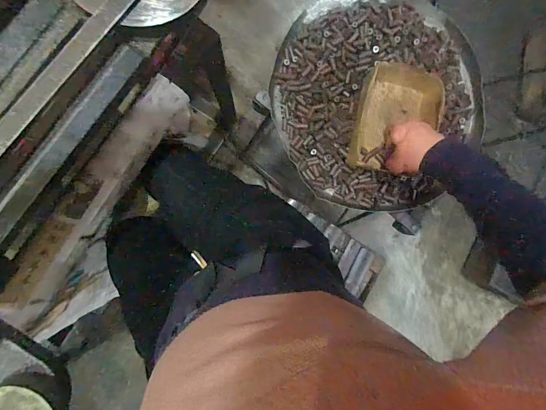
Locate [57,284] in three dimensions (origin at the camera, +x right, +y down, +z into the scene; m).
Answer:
(-0.349, 0.128, 0.548)

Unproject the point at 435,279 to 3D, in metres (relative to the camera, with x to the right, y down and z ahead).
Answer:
(0.639, 0.288, 1.247)

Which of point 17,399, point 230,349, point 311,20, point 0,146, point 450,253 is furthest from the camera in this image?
point 450,253

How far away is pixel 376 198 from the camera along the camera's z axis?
56.5 centimetres

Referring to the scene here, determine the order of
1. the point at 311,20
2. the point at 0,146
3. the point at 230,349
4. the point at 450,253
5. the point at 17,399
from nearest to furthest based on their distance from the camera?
the point at 230,349 → the point at 17,399 → the point at 0,146 → the point at 311,20 → the point at 450,253

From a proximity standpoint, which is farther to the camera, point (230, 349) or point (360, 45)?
point (360, 45)

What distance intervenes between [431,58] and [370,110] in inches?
5.70

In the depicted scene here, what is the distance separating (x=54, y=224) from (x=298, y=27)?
0.484 m

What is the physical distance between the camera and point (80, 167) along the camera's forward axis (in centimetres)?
48.0

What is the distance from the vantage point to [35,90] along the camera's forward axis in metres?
0.391

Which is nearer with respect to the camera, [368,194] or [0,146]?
[0,146]

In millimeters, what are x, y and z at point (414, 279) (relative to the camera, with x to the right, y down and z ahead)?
(558, 290, 1251)

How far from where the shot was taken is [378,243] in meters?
1.184

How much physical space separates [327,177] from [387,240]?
0.743 meters

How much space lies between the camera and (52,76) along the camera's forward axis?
1.319 feet

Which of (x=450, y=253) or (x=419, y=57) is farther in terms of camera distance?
(x=450, y=253)

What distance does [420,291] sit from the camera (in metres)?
1.252

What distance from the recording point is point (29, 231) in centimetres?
44.4

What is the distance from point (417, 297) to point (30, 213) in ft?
4.108

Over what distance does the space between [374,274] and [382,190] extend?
0.208m

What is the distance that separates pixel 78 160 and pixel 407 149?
1.539 ft

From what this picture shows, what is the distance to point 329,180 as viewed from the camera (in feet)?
1.846

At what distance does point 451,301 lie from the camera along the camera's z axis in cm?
125.5
